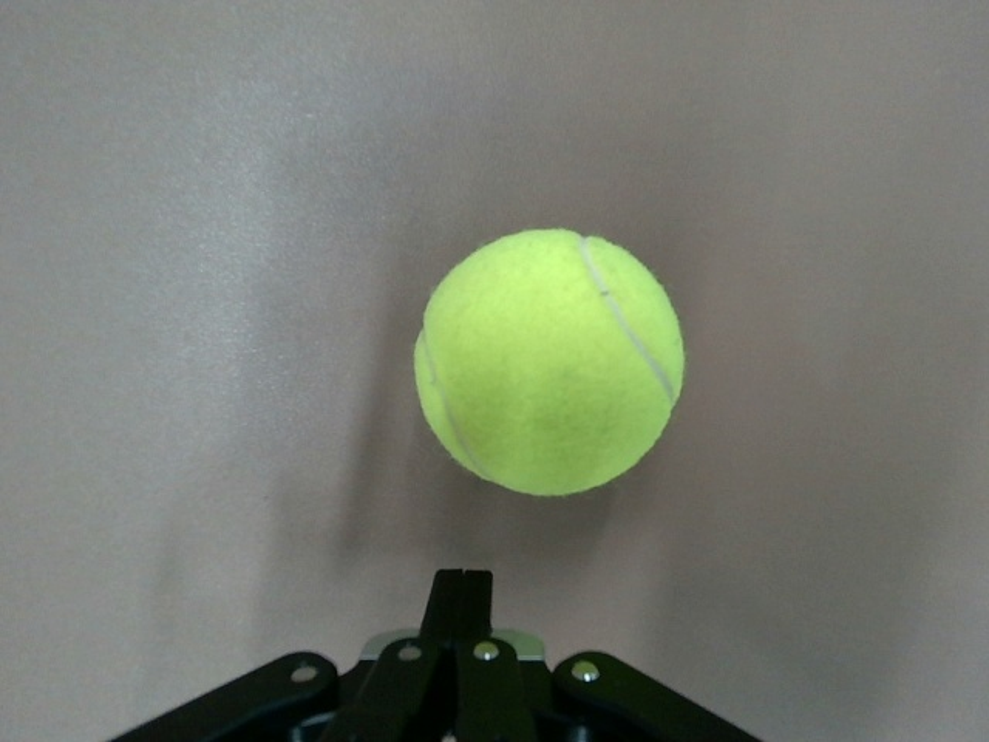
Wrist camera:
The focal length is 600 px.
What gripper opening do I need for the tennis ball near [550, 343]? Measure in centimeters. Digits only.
6
